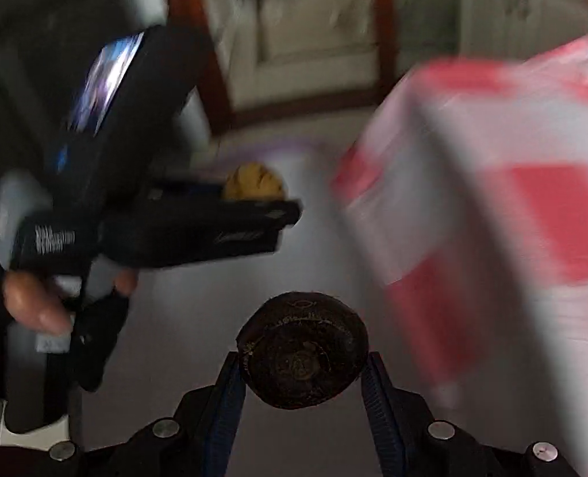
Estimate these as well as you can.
please estimate depth for pixel x=152, y=433

70 mm

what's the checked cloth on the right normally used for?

it's normally used to cover a table and keep it clean.

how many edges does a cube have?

twelve edges

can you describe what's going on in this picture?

a gripper at the bottom is holding a dark, roundish object with a patterned surface. on the left there's a blurry black device with someone's fingers near it and a yellowish-brown lump by its end. a red and white checked cloth hangs down on the right, with a pale grey surface in between.

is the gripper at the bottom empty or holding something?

holding something

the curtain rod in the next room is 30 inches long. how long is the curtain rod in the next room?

30 inches

